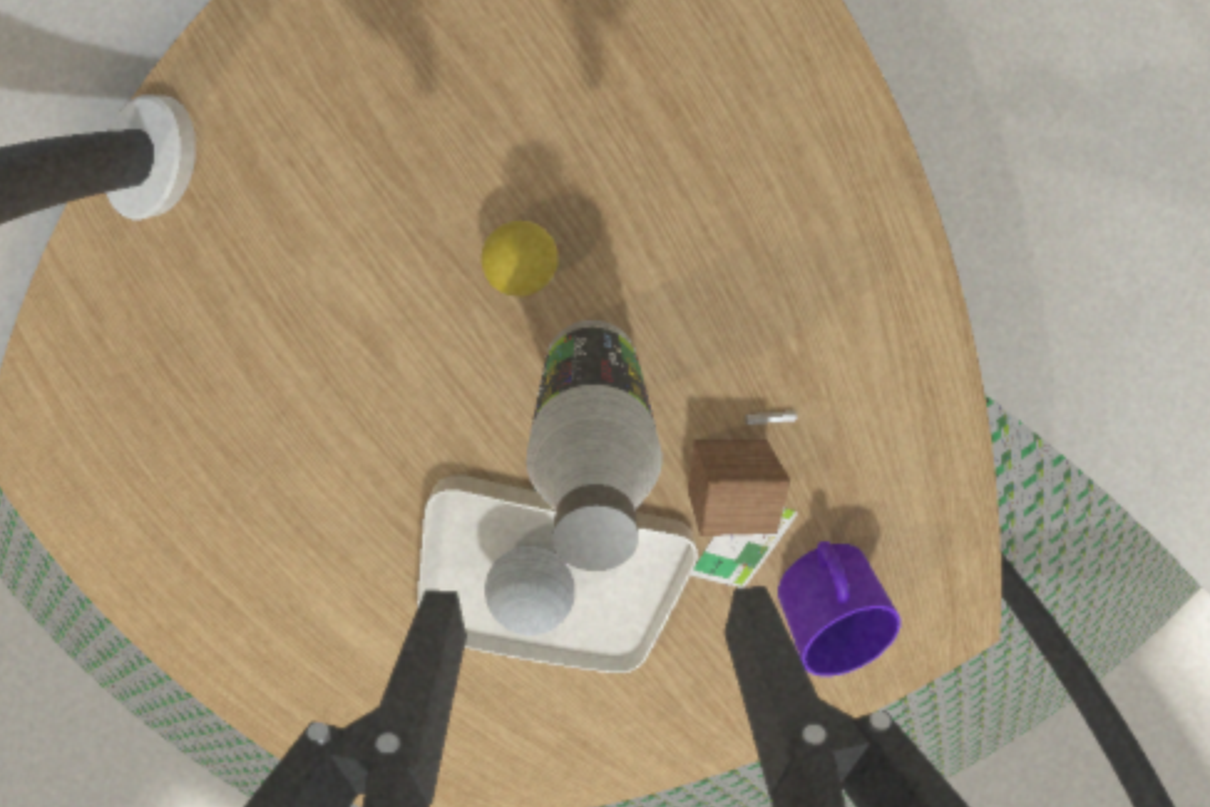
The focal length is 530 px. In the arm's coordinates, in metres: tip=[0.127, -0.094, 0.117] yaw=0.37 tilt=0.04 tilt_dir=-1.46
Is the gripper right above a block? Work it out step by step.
Block: pixel (736, 487)
Going straight down, the gripper lands at: (594, 508)
Error right in the picture ≈ 0.088 m
Error up in the picture ≈ -0.072 m (as if seen from straight overhead; perspective puts the point's pixel above the landing spot)
Picture right, in the arm's axes = (cos(yaw), sin(yaw)) = (cos(0.37), sin(0.37)) = (0.932, 0.362)
Picture up, in the arm's axes = (-sin(yaw), cos(yaw)) = (-0.362, 0.932)
Move = error right * picture right + error up * picture up = 0.088 * (0.932, 0.362) + (-0.072) * (-0.362, 0.932) = (0.108, -0.035) m
Goal = tip + move = (0.127, -0.094) + (0.108, -0.035) = (0.235, -0.129) m
Distance to move = sqrt(0.108^2 + (-0.035)^2) = 0.114 m
Lined up (within 0.02 m)? 0.114 >= 0.02, so no
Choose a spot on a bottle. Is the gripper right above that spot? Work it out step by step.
Bottle: pixel (592, 445)
Going straight down, the gripper lands at: (594, 508)
Error right in the picture ≈ -0.001 m
Error up in the picture ≈ 0.006 m
Picture right, in the arm's axes = (cos(yaw), sin(yaw)) = (cos(0.37), sin(0.37)) = (0.932, 0.362)
Picture up, in the arm's axes = (-sin(yaw), cos(yaw)) = (-0.362, 0.932)
Move = error right * picture right + error up * picture up = -0.001 * (0.932, 0.362) + 0.006 * (-0.362, 0.932) = (-0.003, 0.005) m
Goal = tip + move = (0.127, -0.094) + (-0.003, 0.005) = (0.124, -0.089) m
Distance to move = sqrt((-0.003)^2 + 0.005^2) = 0.006 m
Lined up (within 0.02 m)? 0.006 < 0.02, so yes
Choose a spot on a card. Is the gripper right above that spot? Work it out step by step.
Card: pixel (739, 554)
Going straight down, the gripper lands at: (594, 508)
Error right in the picture ≈ 0.120 m
Error up in the picture ≈ -0.174 m
Picture right, in the arm's axes = (cos(yaw), sin(yaw)) = (cos(0.37), sin(0.37)) = (0.932, 0.362)
Picture up, in the arm's axes = (-sin(yaw), cos(yaw)) = (-0.362, 0.932)
Move = error right * picture right + error up * picture up = 0.120 * (0.932, 0.362) + (-0.174) * (-0.362, 0.932) = (0.175, -0.119) m
Goal = tip + move = (0.127, -0.094) + (0.175, -0.119) = (0.302, -0.213) m
Distance to move = sqrt(0.175^2 + (-0.119)^2) = 0.212 m
Lined up (within 0.02 m)? 0.212 >= 0.02, so no
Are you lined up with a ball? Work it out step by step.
Ball: pixel (520, 259)
Going straight down, the gripper lands at: (594, 508)
Error right in the picture ≈ -0.037 m
Error up in the picture ≈ 0.060 m
Picture right, in the arm's axes = (cos(yaw), sin(yaw)) = (cos(0.37), sin(0.37)) = (0.932, 0.362)
Picture up, in the arm's axes = (-sin(yaw), cos(yaw)) = (-0.362, 0.932)
Move = error right * picture right + error up * picture up = -0.037 * (0.932, 0.362) + 0.060 * (-0.362, 0.932) = (-0.056, 0.043) m
Goal = tip + move = (0.127, -0.094) + (-0.056, 0.043) = (0.071, -0.051) m
Distance to move = sqrt((-0.056)^2 + 0.043^2) = 0.071 m
Lined up (within 0.02 m)? 0.071 >= 0.02, so no
